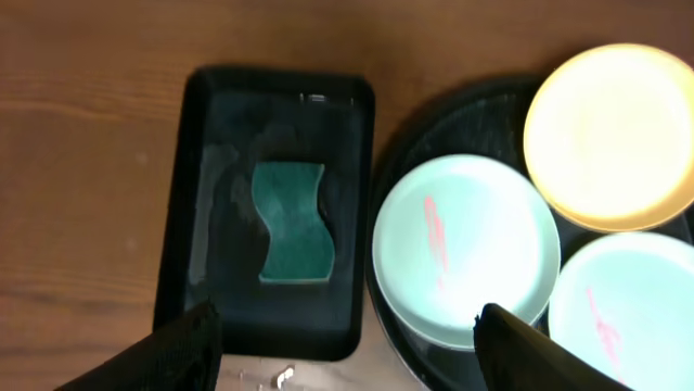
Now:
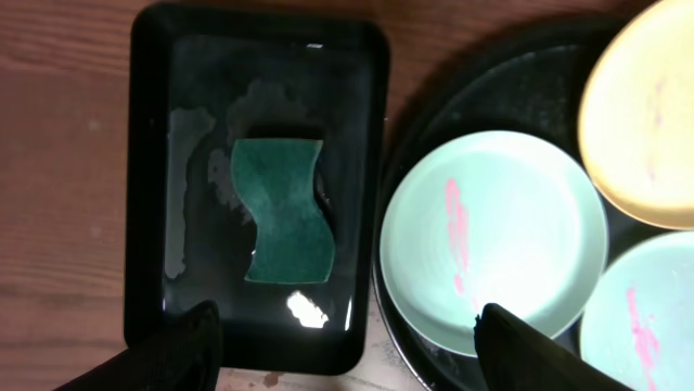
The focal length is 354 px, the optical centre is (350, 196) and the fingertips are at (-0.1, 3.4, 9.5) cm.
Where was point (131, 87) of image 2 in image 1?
[180, 127]
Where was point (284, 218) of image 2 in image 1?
[293, 225]
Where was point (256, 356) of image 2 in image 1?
[269, 343]
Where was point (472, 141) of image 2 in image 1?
[444, 165]
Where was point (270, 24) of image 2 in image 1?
[285, 80]
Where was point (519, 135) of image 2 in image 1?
[481, 160]
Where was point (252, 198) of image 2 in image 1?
[267, 209]
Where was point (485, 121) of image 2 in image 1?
[452, 151]
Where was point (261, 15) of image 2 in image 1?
[279, 74]
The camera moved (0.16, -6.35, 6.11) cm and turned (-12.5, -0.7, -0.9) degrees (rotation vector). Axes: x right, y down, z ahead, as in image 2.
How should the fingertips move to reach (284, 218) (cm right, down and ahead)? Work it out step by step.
In image 1: (293, 225)
Lens distortion: small
Corrected for the turn = (293, 225) rotated by (12.5, 0.7, 0.9) degrees = (297, 147)
Disparity in y = 147 − 218 = -71 px
Pixels from centre = 147 − 196 = -49 px
Depth = (focal length × move down − pixels from centre × move ahead) ÷ disparity = (354 × (-6.35) − (-49) × 6.11) ÷ (-71) = (-2247.9 − (-299.39)) ÷ (-71) = -1948.51 ÷ (-71) = 27.4 cm
Right of the camera = (x − centre x) × depth ÷ focal length = (284 − 350) × 27.4 ÷ 354 = -5.1 cm
Down from the camera = (y − centre y) × depth ÷ focal length = (218 − 196) × 27.4 ÷ 354 = 1.7 cm
From the fingertips = (right, down, depth) − fingertips = (-5.1, 1.7, 27.4) − (-0.1, 3.4, 9.5) = (-5.0, -1.7, 17.9) cm
Between the fingers? no
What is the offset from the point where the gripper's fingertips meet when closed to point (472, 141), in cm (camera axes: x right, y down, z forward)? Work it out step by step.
In image 1: (444, 165)
Lens distortion: small
Corrected for the turn = (444, 165) rotated by (12.5, 0.7, 0.9) degrees = (454, 86)
Disparity in y = 86 − 141 = -55 px
Pixels from centre = 86 − 196 = -110 px
Depth = (focal length × move down − pixels from centre × move ahead) ÷ disparity = (354 × (-6.35) − (-110) × 6.11) ÷ (-55) = (-2247.9 − (-672.1)) ÷ (-55) = -1575.8 ÷ (-55) = 28.7 cm
Right of the camera = (x − centre x) × depth ÷ focal length = (472 − 350) × 28.7 ÷ 354 = 9.9 cm
Down from the camera = (y − centre y) × depth ÷ focal length = (141 − 196) × 28.7 ÷ 354 = -4.5 cm
From the fingertips = (right, down, depth) − fingertips = (9.9, -4.5, 28.7) − (-0.1, 3.4, 9.5) = (10.0, -7.9, 19.2) cm
Between the fingers? no
